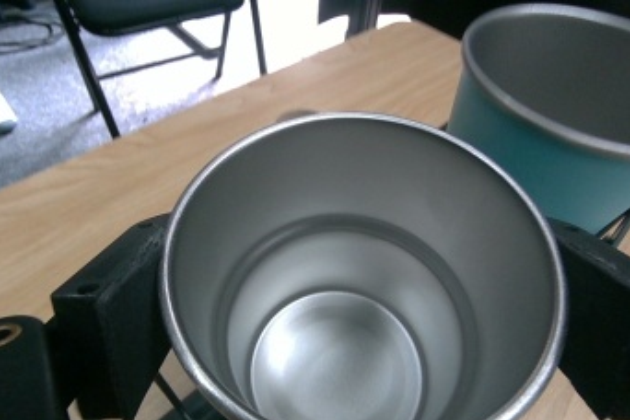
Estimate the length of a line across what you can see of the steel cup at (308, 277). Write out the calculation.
Physical span ≈ 7.7 cm
Edge pixels: (161, 277), (564, 277)
Span in the image = 564 − 161 = 403 px
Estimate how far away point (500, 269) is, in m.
0.093
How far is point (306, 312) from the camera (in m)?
0.132
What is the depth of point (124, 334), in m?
0.070
